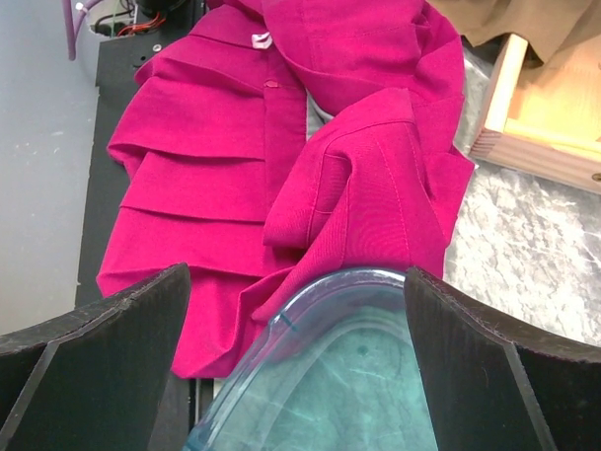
Q: Camera-to-point at (570, 109) range, in centimeters?
A: 37 centimeters
Q: Pick the farther one: the point at (91, 125) or the point at (573, 230).
A: the point at (91, 125)
Q: Assess if the point at (49, 420) is at a larger distance from the camera than the point at (125, 154).
A: nope
Q: what is distance of the point at (247, 122) to the camera
Give it in centimeters.
A: 37 centimeters
Q: the point at (473, 195) further than 30 centimeters from cam
A: yep
Q: Distance from the point at (91, 125) to the point at (573, 230), in centimeters?
A: 50 centimeters
Q: Between the point at (247, 122) and the point at (570, 109), what's the distance, in centimeters?
A: 32 centimeters
